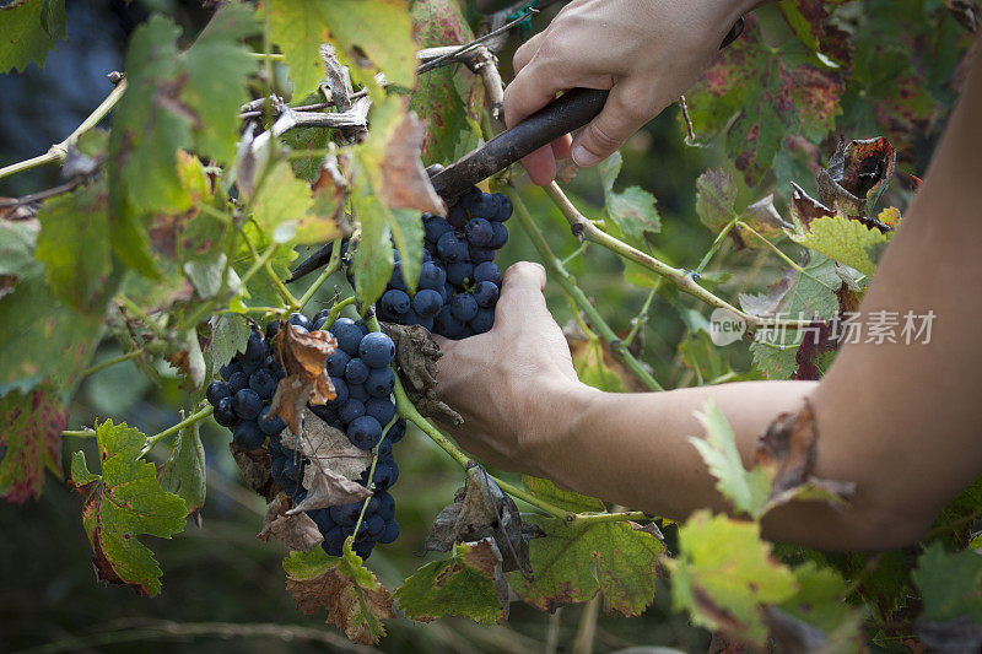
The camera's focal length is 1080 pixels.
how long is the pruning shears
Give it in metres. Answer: Probably 0.228 meters.
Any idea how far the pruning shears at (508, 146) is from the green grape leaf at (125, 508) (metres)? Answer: Close to 0.221 meters.
